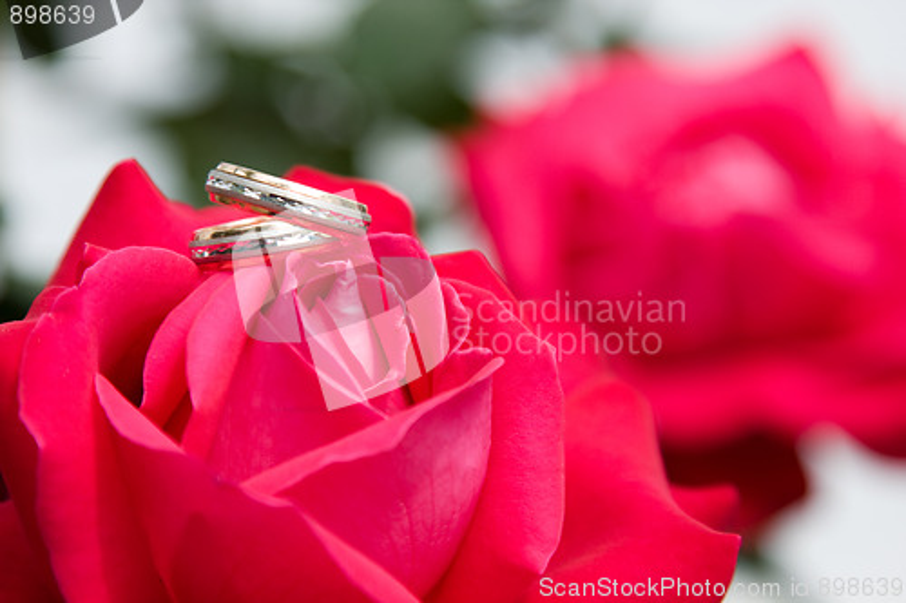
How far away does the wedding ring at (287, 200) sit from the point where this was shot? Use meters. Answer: 0.205 m
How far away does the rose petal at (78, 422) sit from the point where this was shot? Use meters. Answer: 0.178 m
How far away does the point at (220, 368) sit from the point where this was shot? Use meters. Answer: 0.184 m
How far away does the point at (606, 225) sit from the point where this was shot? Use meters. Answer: 0.290 m
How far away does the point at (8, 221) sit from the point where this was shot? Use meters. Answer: 0.302 m
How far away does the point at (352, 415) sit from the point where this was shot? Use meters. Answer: 0.182 m
